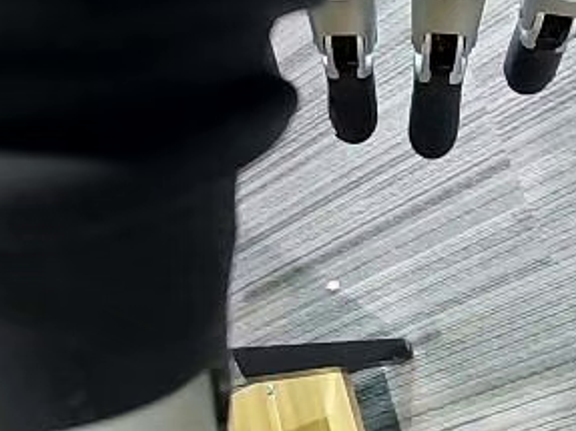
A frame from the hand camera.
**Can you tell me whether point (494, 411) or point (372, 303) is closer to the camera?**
Point (494, 411).

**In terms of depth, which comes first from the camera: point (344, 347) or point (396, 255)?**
Point (344, 347).

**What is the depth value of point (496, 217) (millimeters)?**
598 millimetres.

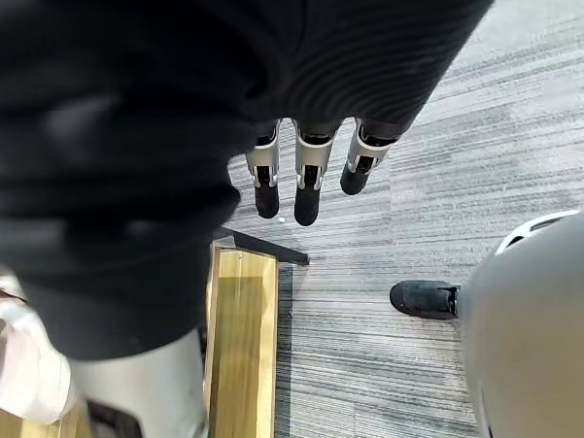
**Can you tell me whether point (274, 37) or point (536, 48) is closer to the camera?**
Point (274, 37).

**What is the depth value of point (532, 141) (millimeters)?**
496 millimetres.

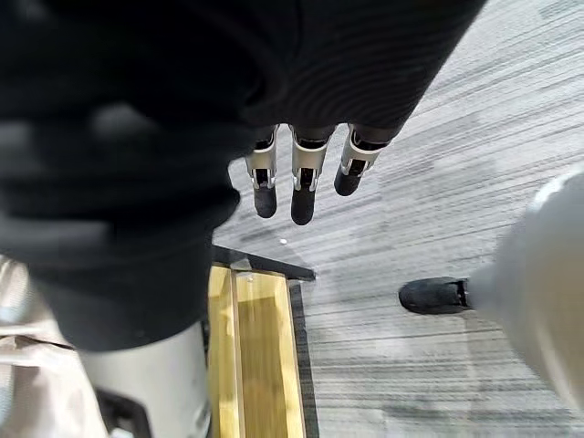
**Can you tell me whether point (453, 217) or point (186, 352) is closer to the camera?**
Point (186, 352).

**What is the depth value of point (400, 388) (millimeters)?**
512 millimetres.

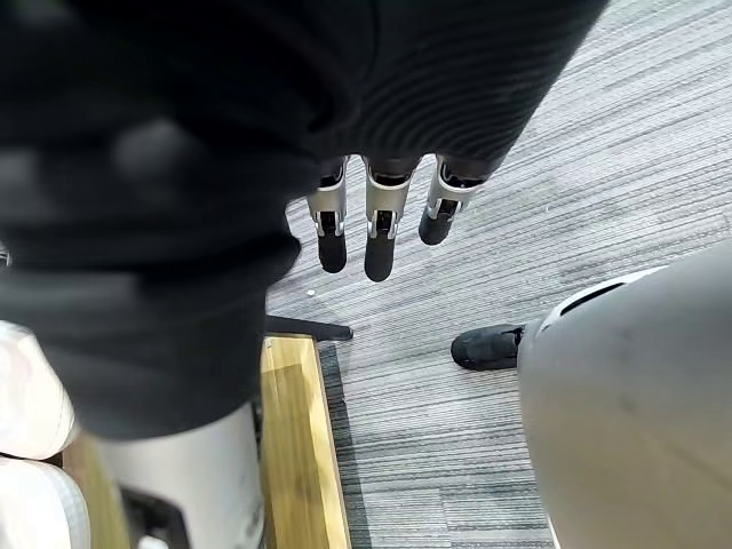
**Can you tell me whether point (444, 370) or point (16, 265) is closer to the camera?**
Point (16, 265).

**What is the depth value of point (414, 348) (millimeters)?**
583 millimetres.

